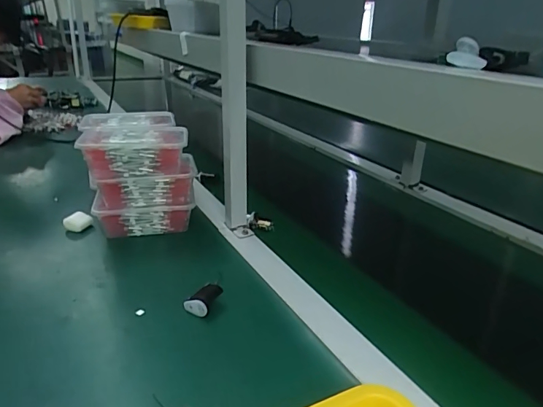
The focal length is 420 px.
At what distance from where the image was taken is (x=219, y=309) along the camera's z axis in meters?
0.534

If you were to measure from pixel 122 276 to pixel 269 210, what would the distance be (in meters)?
0.295

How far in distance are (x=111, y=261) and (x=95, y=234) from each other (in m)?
0.088

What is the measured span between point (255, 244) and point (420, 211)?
39.0cm

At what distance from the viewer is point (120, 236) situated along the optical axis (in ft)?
2.279

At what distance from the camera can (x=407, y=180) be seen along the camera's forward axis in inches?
36.47

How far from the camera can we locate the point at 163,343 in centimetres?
48.7

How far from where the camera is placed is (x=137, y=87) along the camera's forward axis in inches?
90.48

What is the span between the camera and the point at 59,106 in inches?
56.44

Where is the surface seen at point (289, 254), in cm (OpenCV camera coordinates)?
(3.4, 9.6, 78.9)

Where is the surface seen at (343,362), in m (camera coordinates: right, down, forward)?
(0.081, 0.178, 0.466)

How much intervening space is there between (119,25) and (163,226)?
0.760 m

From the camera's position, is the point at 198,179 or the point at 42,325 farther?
the point at 198,179

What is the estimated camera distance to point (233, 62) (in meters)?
0.656

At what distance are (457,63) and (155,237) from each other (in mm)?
521

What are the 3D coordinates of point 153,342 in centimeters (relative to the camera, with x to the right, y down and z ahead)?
(-13.9, 16.4, 48.9)

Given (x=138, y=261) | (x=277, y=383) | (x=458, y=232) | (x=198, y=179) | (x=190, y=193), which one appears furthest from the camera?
(x=198, y=179)

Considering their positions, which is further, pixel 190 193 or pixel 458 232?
pixel 458 232

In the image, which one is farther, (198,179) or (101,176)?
(198,179)

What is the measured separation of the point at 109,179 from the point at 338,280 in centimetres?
43.2

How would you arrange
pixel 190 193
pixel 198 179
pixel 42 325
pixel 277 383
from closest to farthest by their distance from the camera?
pixel 277 383
pixel 42 325
pixel 190 193
pixel 198 179

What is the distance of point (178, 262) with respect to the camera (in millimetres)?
634

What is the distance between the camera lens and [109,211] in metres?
0.664
